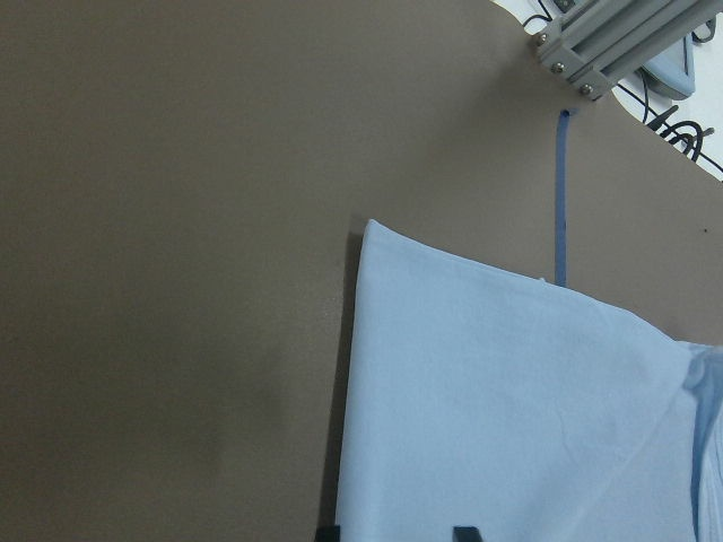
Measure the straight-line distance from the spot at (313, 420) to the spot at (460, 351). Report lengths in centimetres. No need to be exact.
From the spot at (313, 420) to the spot at (460, 351) it is 9 centimetres.
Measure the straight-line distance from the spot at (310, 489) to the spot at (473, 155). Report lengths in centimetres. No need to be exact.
From the spot at (310, 489) to the spot at (473, 155) it is 22 centimetres.
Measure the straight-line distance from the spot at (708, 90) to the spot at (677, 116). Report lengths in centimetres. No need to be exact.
From the spot at (708, 90) to the spot at (677, 116) it is 17 centimetres.
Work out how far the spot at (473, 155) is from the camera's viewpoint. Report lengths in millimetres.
Seen from the camera, the spot at (473, 155) lies at a depth of 335 millimetres.
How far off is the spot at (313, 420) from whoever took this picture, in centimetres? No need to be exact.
The camera is separated from the spot at (313, 420) by 22 centimetres.
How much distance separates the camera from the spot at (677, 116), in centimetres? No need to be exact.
The z-distance from the camera to the spot at (677, 116) is 75 centimetres.
